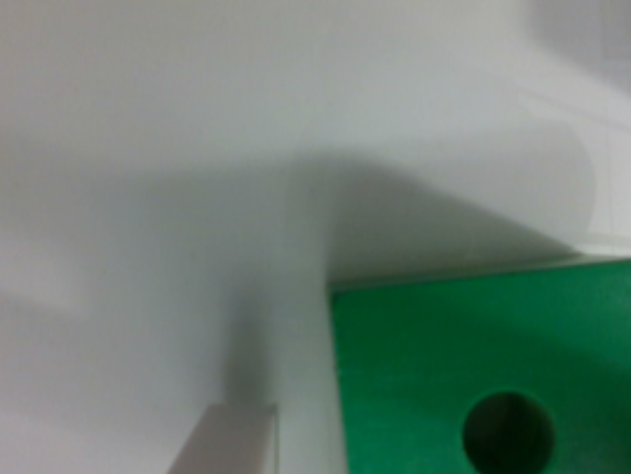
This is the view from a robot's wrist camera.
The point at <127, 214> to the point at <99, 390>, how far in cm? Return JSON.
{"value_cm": 4}
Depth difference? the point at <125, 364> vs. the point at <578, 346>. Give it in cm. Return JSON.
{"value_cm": 3}
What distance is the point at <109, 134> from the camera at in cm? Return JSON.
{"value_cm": 16}
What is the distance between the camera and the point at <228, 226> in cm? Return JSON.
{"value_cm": 16}
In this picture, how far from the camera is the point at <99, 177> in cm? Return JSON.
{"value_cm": 16}
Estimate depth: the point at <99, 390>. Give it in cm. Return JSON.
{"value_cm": 16}
